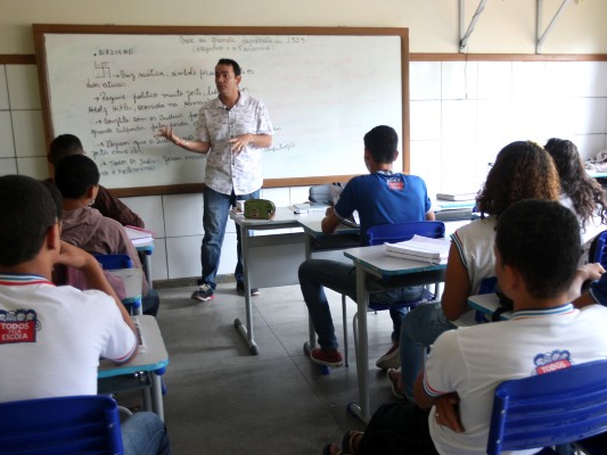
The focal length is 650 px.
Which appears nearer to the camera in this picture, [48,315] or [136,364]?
[48,315]

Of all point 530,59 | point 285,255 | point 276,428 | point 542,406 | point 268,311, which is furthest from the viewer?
point 530,59

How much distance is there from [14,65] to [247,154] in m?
1.67

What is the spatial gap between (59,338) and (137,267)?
1335 millimetres

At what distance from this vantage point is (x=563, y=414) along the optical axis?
133 cm

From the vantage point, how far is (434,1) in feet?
16.9

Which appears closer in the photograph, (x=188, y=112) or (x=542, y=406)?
(x=542, y=406)

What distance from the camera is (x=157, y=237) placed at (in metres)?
4.95

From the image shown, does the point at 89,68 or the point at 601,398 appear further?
the point at 89,68

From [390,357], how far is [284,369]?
58cm

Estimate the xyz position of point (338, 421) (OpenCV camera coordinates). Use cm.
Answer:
(15, 85, 281)

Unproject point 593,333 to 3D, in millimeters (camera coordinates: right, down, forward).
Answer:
(627, 230, 1364)

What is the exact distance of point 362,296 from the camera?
8.67 feet

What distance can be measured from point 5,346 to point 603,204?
7.40ft

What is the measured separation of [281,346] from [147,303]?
0.94 metres

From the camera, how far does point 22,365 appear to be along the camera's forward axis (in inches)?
52.3

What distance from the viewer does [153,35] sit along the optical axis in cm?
463

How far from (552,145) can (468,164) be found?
287 centimetres

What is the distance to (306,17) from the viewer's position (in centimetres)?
492

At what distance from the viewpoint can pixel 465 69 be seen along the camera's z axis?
534 cm

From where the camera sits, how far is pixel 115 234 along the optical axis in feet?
8.88

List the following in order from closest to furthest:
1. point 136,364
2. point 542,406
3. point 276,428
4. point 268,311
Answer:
point 542,406 < point 136,364 < point 276,428 < point 268,311

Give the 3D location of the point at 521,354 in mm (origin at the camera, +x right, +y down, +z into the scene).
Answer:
(445, 260, 1299)
